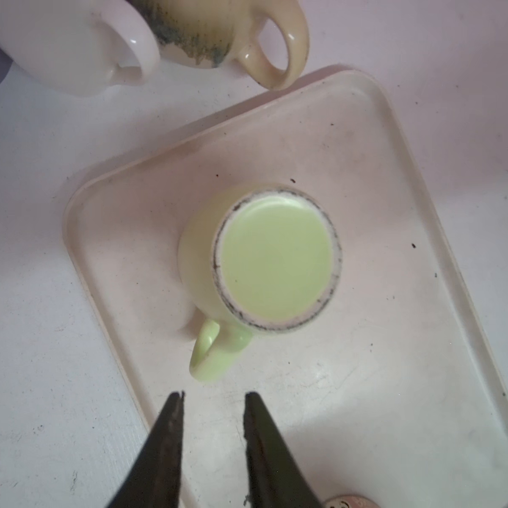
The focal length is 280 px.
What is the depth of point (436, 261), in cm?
24.2
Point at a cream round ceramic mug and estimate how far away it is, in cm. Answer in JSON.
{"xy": [258, 249], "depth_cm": 11.8}
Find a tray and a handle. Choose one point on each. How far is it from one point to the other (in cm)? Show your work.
Tray: pixel (382, 390), depth ~ 23.4 cm
Handle: pixel (221, 344), depth ~ 13.7 cm
Difference in the image plane ~ 15.0 cm
Depth difference = 23.4 - 13.7 = 9.7 cm
Distance = sqrt(difference in the image plane**2 + depth difference**2) = sqrt(15.0**2 + 9.7**2) = 17.9 cm
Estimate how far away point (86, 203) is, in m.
0.207
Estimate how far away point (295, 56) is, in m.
0.164
